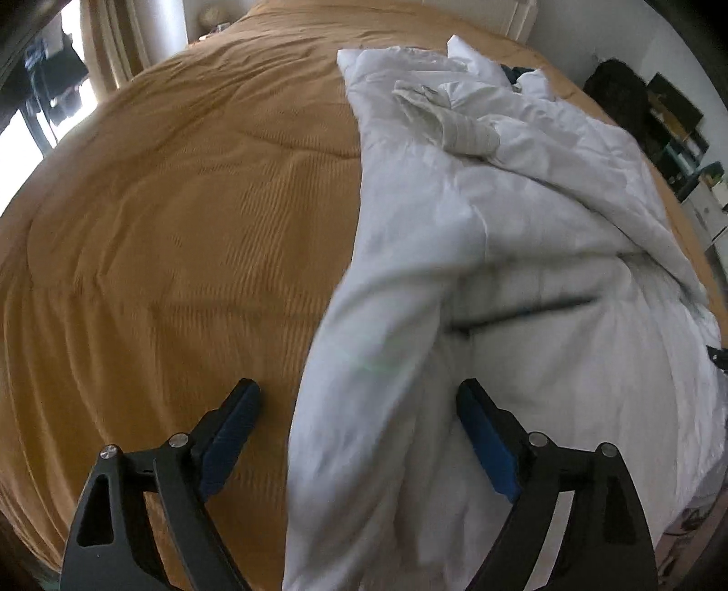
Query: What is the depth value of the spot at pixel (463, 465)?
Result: About 3.5 in
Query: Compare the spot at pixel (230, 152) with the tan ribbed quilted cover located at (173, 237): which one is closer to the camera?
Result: The tan ribbed quilted cover located at (173, 237)
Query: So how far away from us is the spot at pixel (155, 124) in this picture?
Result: About 7.3 in
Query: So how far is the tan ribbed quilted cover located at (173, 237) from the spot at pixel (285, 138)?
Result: About 4.7 in
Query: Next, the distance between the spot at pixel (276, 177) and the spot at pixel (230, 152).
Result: About 2.2 in
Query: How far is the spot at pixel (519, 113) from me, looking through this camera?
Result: About 7.1 in
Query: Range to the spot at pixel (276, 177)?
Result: About 6.5 in
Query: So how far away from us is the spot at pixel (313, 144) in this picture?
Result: About 7.4 in
